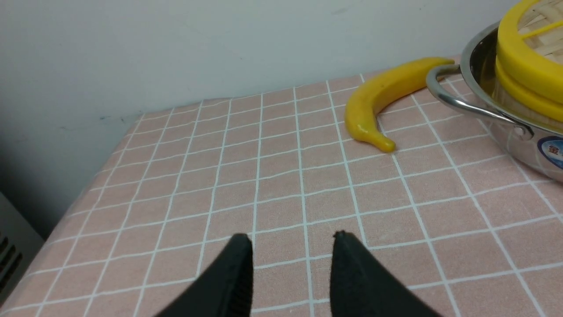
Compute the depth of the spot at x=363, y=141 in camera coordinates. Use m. 0.404 m.
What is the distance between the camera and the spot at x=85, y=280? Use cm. 33.3 cm.
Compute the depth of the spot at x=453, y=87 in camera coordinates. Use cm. 45.5 cm.
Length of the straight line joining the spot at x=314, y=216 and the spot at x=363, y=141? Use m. 0.109 m.
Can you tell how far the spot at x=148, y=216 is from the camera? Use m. 0.383 m.
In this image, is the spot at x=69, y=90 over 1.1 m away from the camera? Nope.
